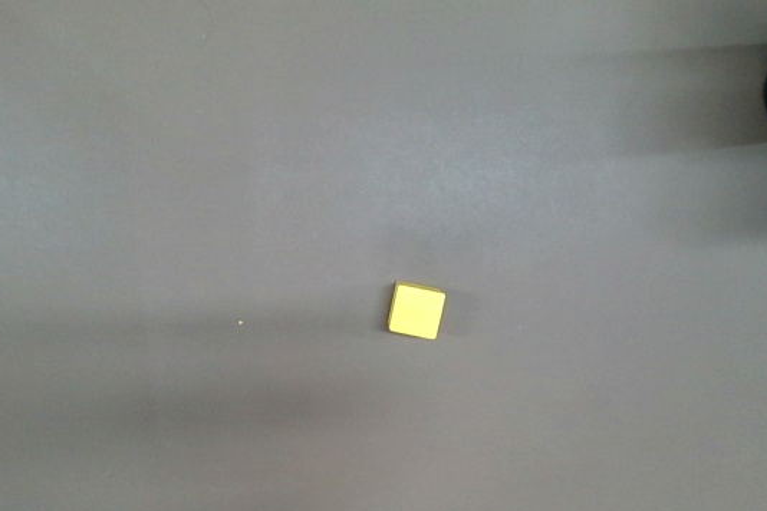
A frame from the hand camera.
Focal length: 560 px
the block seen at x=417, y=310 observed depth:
570 mm
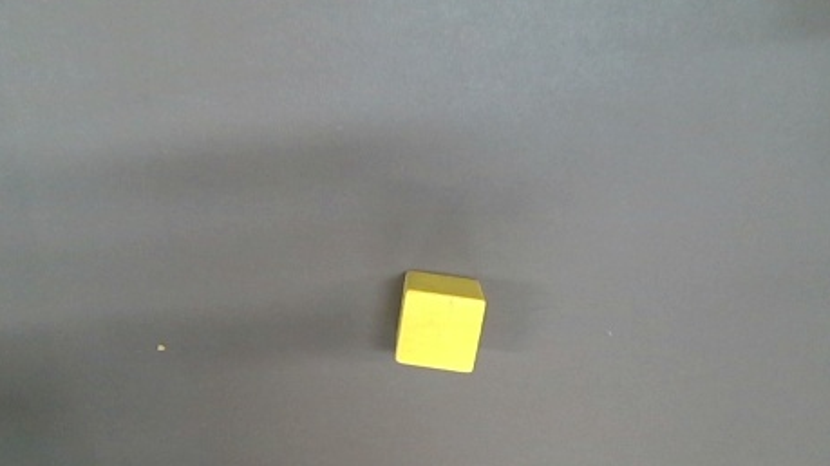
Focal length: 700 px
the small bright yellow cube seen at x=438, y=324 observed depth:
430 mm
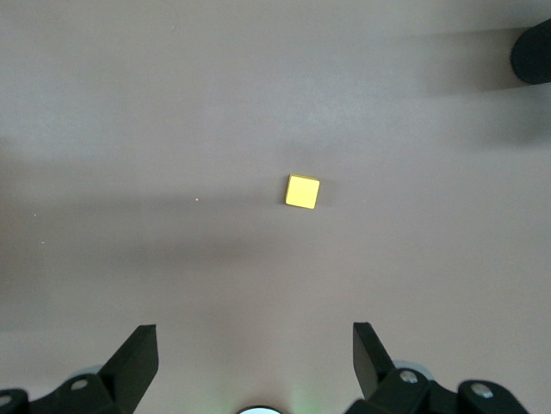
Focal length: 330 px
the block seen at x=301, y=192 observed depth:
569 mm
